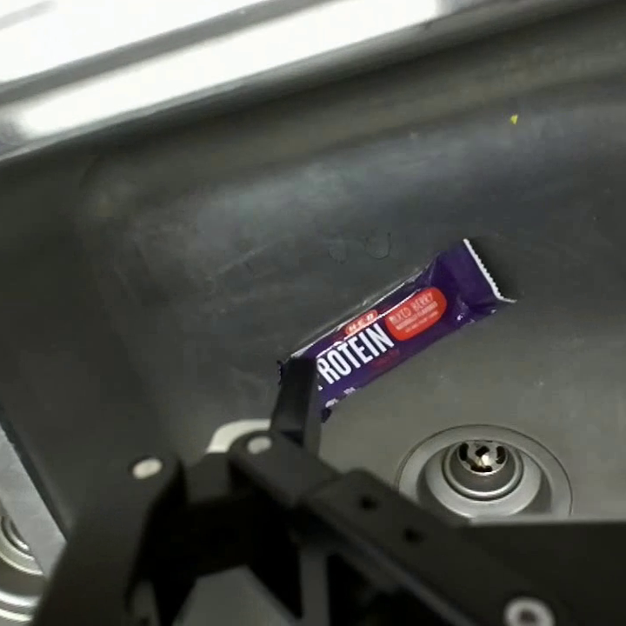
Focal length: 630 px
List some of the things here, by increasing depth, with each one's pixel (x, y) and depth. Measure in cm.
1. purple protein bar: [456, 290], 34.3 cm
2. metal sink drain: [479, 470], 43.9 cm

